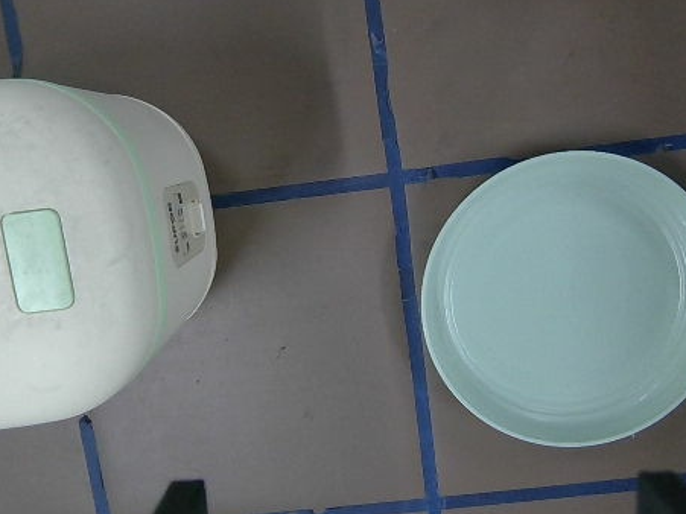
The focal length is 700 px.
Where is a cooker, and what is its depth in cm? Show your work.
Location: (28, 259)
Edge pixels: (45, 82), (45, 420)
Size in pixels = 420 - 82 = 338 px
Physical size ~ 15.6 cm
Distance = focal length * physical size / size in pixels = 700 * 15.6 / 338 = 32.3 cm
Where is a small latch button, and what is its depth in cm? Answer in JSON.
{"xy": [187, 221], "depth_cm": 38.8}
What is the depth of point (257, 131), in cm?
48.1
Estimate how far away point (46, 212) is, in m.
0.307
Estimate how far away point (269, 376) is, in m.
0.508
